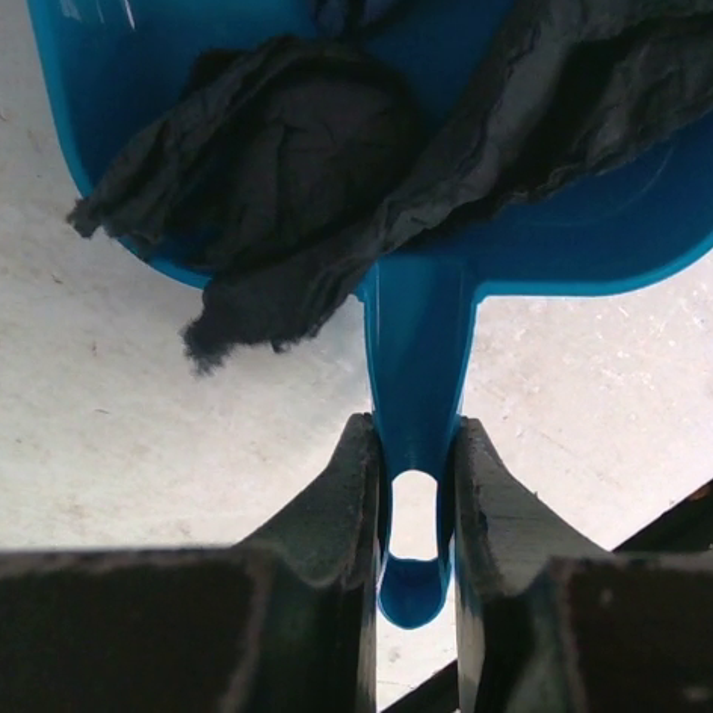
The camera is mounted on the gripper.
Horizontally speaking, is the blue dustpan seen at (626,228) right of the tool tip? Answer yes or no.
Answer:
Yes
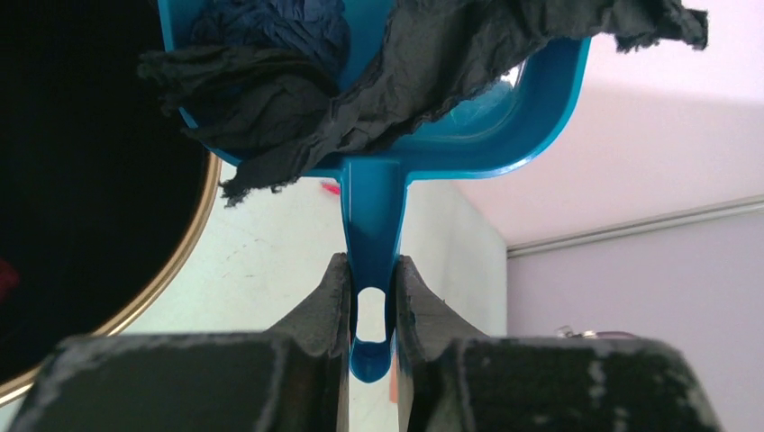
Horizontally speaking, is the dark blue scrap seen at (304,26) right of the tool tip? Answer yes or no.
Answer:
No
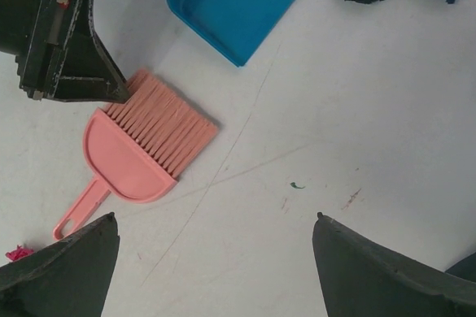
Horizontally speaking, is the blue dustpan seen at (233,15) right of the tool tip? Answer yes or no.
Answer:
Yes
